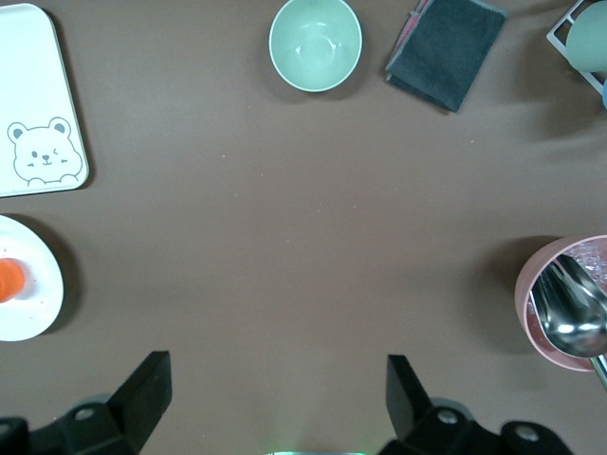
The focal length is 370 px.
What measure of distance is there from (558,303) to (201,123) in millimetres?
586

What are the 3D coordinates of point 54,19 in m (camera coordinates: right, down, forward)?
(-0.369, -0.308, 0.535)

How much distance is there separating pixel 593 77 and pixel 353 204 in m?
0.371

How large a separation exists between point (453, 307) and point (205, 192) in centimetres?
43.9

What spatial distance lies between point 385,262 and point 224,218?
26.5cm

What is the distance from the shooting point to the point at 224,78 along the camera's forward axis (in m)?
0.538

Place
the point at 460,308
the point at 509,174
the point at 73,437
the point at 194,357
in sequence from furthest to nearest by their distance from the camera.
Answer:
the point at 194,357 → the point at 460,308 → the point at 509,174 → the point at 73,437

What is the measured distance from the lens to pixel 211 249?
0.598 metres

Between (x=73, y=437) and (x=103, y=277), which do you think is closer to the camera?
(x=73, y=437)

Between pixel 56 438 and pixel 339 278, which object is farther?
pixel 339 278

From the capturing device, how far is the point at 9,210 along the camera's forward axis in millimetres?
606

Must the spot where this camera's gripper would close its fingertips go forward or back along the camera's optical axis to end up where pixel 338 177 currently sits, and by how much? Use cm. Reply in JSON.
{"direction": "forward", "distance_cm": 39.6}

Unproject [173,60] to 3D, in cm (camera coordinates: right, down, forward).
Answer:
(-19.6, -24.9, 53.7)

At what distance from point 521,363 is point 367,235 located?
1.117ft

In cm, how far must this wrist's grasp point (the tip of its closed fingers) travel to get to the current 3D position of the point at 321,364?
49.8

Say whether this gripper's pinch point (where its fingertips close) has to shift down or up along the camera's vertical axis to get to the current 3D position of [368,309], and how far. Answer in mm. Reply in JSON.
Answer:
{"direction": "down", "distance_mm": 72}

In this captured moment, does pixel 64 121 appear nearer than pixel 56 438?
No

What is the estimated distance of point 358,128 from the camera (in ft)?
1.778

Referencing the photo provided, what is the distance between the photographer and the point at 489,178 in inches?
21.49

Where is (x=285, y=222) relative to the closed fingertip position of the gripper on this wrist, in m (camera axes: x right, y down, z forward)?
(-0.022, -0.070, 0.416)

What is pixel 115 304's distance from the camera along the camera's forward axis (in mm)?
631

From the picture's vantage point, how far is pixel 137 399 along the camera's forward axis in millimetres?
119

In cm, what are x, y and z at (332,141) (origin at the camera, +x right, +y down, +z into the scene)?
(3.9, -13.1, 54.9)

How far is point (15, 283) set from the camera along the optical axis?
0.601 metres

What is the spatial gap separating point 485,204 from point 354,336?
0.969ft

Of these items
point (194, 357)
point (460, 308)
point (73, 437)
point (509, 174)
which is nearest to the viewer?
point (73, 437)

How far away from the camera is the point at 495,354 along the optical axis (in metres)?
0.607
